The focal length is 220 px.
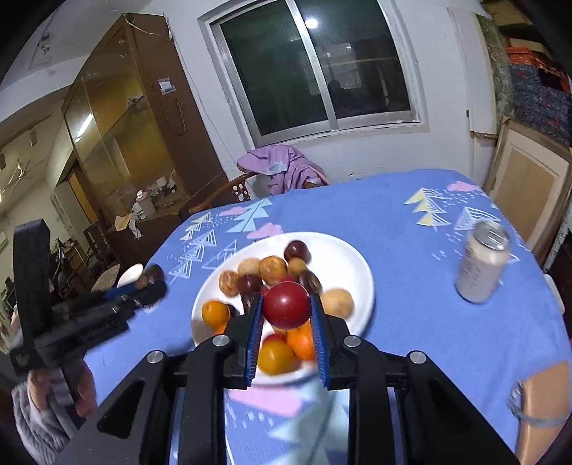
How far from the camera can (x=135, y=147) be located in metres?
1.071

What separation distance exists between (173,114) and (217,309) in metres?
1.263

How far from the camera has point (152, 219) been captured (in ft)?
3.769

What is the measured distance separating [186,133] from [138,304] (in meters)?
1.300

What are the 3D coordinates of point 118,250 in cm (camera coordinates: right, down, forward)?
(-144.5, 5.5, 147.3)

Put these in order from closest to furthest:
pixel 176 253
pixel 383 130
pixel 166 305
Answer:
pixel 166 305 < pixel 176 253 < pixel 383 130

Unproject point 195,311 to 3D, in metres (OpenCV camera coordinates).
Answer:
(-0.138, 0.100, 0.298)

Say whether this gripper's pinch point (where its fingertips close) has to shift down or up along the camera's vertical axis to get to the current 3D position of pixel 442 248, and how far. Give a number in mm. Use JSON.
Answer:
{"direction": "up", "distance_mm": 29}

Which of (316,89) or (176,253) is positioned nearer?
(176,253)

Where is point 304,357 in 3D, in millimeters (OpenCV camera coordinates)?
(18, 115, 203)

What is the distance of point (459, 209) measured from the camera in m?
0.328

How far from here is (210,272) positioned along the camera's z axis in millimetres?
427

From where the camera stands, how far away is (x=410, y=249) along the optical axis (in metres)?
0.311

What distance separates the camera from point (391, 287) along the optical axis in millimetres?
272

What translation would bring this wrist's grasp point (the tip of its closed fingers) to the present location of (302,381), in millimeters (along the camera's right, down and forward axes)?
(16, 117, 83)

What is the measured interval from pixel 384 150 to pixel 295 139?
1.902ft

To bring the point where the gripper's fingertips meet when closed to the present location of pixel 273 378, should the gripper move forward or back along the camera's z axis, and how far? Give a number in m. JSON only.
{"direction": "forward", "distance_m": 0.060}

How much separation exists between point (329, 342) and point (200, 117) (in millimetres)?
1565

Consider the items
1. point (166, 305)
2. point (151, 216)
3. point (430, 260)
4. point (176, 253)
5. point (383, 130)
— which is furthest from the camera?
point (151, 216)

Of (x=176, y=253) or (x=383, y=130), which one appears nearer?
(x=176, y=253)

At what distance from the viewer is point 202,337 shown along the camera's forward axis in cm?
26.4

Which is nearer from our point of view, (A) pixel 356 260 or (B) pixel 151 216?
(A) pixel 356 260

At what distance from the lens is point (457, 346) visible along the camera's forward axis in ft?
0.565

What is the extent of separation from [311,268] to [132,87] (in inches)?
54.59

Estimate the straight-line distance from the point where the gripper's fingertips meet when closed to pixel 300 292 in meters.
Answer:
0.014

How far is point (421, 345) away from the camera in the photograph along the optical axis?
19.5 cm
